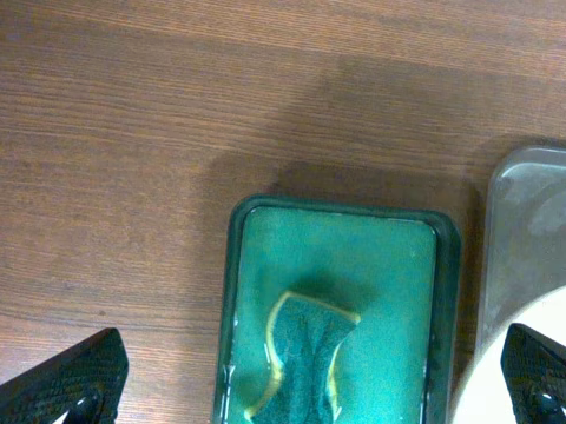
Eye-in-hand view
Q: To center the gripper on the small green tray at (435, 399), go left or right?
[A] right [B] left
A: A
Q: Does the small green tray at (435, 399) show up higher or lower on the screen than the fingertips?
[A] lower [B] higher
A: A
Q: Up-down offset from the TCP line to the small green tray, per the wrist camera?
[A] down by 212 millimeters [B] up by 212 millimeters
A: A
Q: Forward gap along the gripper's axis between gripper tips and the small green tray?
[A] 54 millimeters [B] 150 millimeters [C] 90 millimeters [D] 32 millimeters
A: B
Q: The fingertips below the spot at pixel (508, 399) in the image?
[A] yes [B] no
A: B
